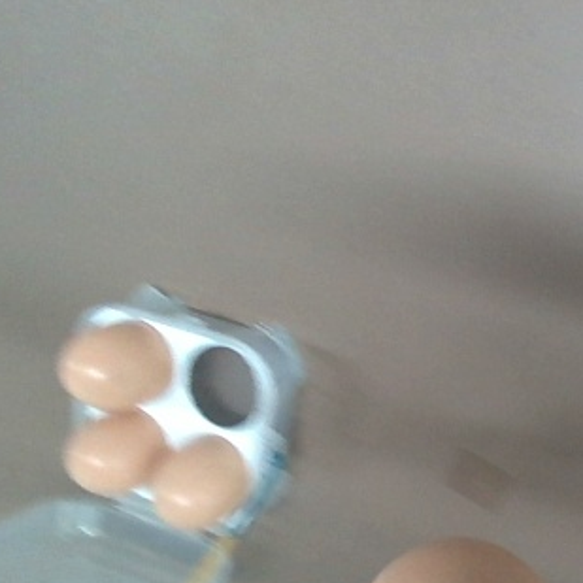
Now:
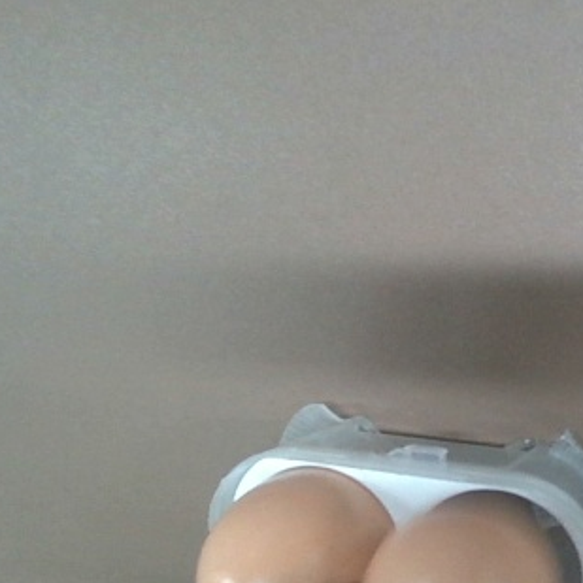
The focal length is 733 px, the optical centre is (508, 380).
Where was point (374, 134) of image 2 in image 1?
[198, 141]
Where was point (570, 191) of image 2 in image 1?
[296, 195]
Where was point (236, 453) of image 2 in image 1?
[107, 307]
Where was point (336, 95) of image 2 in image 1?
[180, 114]
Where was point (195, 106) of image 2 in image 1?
[101, 101]
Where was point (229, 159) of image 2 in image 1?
[118, 136]
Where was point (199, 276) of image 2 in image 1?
[95, 200]
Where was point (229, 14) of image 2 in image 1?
[125, 54]
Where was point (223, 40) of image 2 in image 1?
[120, 68]
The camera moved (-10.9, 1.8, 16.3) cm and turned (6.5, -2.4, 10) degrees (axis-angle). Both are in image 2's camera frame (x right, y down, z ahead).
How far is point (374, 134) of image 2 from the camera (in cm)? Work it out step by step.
Same point in image 1: (198, 141)
Lens distortion: small
Without the rotation = (198, 141) rotated by (-6.5, 2.4, -10) degrees = (213, 285)
Shift in x = 213 - 374 = -161 px
Pixels from centre = 213 - 508 = -295 px
Depth = (focal length * move right - pixels from centre * move ahead) / shift = (733 * (-10.9) - (-295) * 16.3) / (-161) = (-7989.7 - (-4808.5)) / (-161) = -3181.2 / (-161) = 19.8 cm
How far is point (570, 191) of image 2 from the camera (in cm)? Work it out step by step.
Same point in image 1: (296, 195)
Lens distortion: small
Without the rotation = (296, 195) rotated by (-6.5, 2.4, -10) degrees = (312, 318)
Shift in x = 312 - 570 = -258 px
Pixels from centre = 312 - 508 = -196 px
Depth = (focal length * move right - pixels from centre * move ahead) / shift = (733 * (-10.9) - (-196) * 16.3) / (-258) = (-7989.7 - (-3194.8)) / (-258) = -4794.9 / (-258) = 18.6 cm
